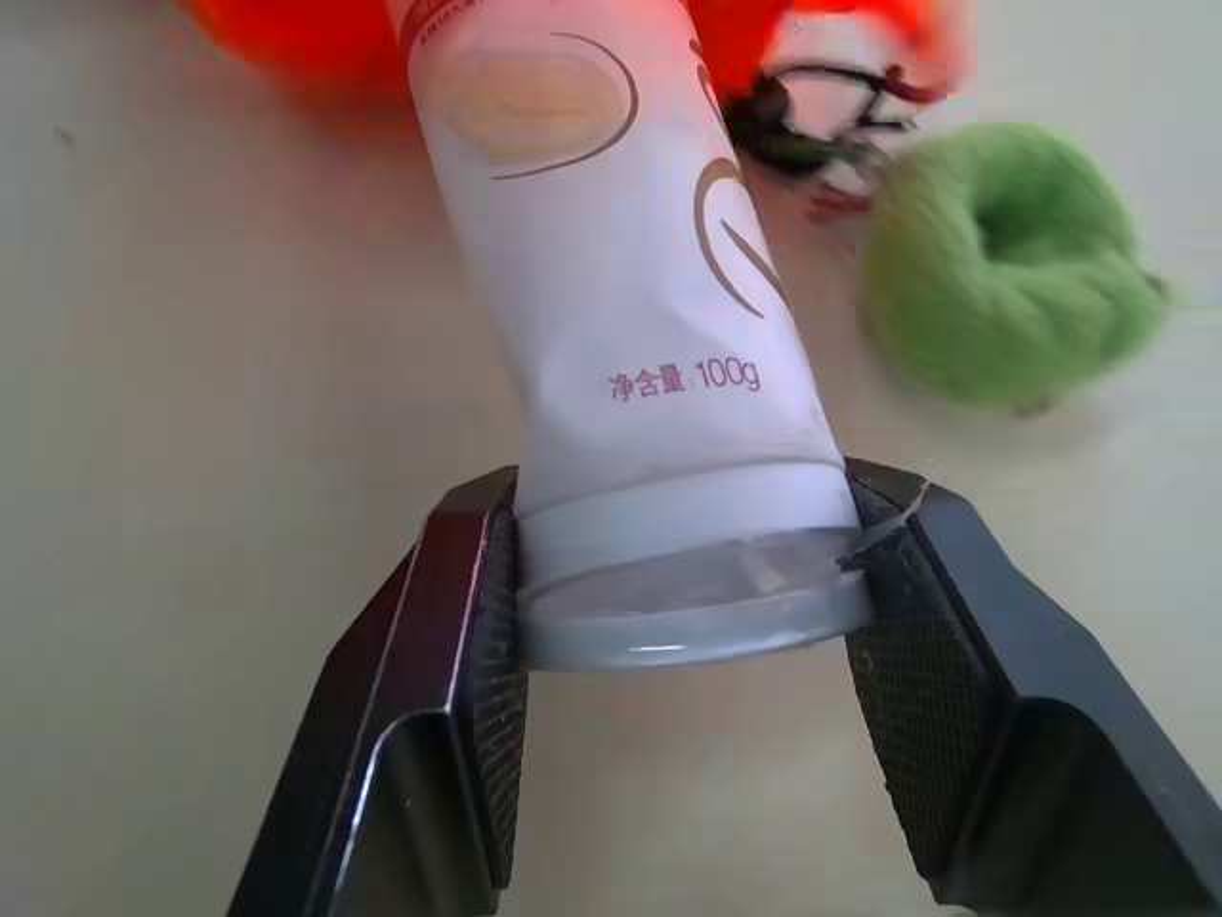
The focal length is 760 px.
To get to the green ball in this view, which way must the slim white squeeze tube slide, left or right?
Right
Suppose the slim white squeeze tube doesn't move. Would the green ball have to travel farther from the camera or closer to the camera to reach it?
Closer
On the screen, to get to the slim white squeeze tube, which vertical direction does the green ball need to take?
Down
In the robot's view, is the green ball narrower than 2 cm? Return a boolean.
False
